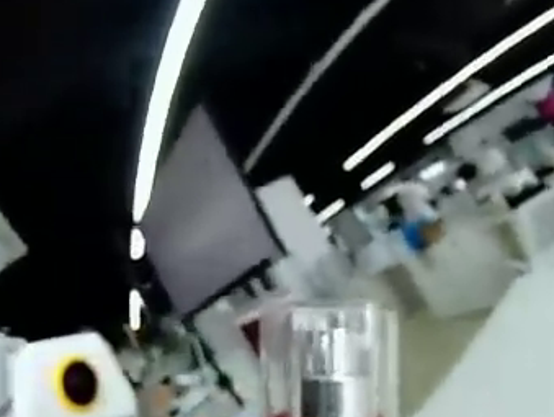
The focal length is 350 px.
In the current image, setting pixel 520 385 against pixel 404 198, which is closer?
pixel 520 385

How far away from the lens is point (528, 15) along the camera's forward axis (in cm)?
308.9

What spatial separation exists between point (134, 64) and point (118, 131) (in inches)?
25.28

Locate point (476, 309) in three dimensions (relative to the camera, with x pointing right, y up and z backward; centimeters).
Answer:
(162.1, -78.2, -240.4)

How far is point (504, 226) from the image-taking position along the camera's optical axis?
2.144m

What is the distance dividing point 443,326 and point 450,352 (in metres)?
0.625

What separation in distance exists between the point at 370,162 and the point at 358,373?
5.616 meters

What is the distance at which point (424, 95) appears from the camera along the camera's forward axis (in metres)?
4.451

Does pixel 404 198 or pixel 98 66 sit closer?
pixel 98 66

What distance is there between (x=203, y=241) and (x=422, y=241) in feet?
8.352

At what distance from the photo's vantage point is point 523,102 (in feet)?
12.671

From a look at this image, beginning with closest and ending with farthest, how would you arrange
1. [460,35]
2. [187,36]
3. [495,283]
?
1. [187,36]
2. [495,283]
3. [460,35]

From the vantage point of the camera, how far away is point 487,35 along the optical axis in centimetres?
341.8

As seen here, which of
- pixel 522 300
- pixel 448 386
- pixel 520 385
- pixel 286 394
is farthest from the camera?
pixel 522 300

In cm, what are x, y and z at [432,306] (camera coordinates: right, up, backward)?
(134.0, -82.3, -269.7)

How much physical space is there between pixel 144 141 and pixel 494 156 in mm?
4459

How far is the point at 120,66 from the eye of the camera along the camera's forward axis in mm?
1973

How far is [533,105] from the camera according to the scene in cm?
376.2

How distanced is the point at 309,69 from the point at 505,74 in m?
3.047

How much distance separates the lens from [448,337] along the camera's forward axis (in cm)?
250.3

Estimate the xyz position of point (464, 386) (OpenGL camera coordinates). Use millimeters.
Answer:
(392, -365, -579)

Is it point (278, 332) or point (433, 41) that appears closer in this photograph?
point (278, 332)

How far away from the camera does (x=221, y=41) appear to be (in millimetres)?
2425
